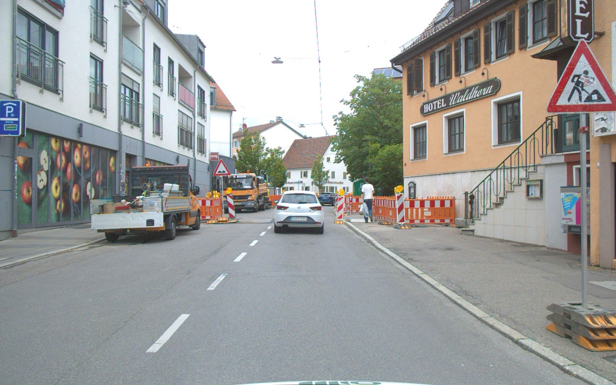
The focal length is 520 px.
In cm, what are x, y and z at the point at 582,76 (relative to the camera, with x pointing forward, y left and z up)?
(537, -279, 111)

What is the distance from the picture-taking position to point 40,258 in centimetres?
1194

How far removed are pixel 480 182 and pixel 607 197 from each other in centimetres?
876

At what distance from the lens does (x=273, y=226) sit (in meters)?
21.4

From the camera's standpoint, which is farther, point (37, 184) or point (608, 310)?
point (37, 184)

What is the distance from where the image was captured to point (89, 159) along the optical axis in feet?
69.9

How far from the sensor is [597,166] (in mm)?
10255

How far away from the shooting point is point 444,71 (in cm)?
2155

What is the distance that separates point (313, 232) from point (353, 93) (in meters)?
18.0

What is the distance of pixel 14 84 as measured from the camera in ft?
52.1

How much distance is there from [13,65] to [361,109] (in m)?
23.7

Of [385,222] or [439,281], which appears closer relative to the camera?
[439,281]

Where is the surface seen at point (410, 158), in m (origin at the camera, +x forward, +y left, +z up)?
(23.71, -4.47, 1.33)

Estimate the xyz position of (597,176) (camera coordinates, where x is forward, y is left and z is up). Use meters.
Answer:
(10.25, -5.63, 0.24)

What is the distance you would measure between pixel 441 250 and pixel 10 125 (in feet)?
41.3

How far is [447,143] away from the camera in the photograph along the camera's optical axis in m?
21.0

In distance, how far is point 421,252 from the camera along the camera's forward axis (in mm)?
12412

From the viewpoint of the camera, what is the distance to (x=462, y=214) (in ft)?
65.3

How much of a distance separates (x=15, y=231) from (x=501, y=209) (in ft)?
47.9

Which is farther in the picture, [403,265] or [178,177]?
[178,177]

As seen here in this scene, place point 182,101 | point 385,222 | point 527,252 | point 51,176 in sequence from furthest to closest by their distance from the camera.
1. point 182,101
2. point 385,222
3. point 51,176
4. point 527,252

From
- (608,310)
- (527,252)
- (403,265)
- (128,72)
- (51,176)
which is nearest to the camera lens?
(608,310)

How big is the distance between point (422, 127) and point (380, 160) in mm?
7546
